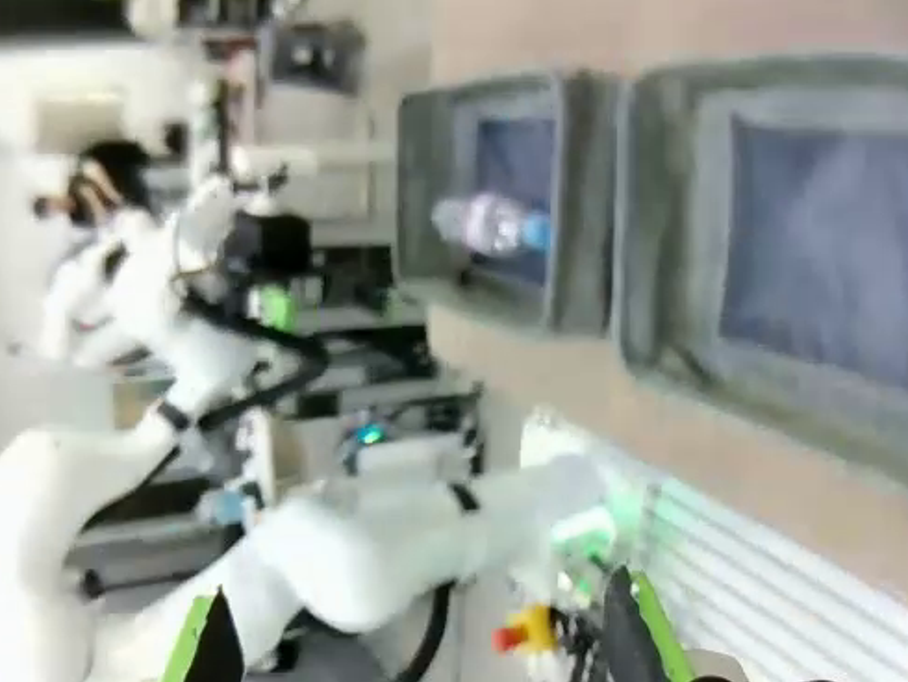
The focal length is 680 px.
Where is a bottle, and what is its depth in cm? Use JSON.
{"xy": [495, 225], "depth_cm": 62.7}
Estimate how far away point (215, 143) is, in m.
2.13
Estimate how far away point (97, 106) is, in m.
4.49
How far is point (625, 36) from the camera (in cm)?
47.6
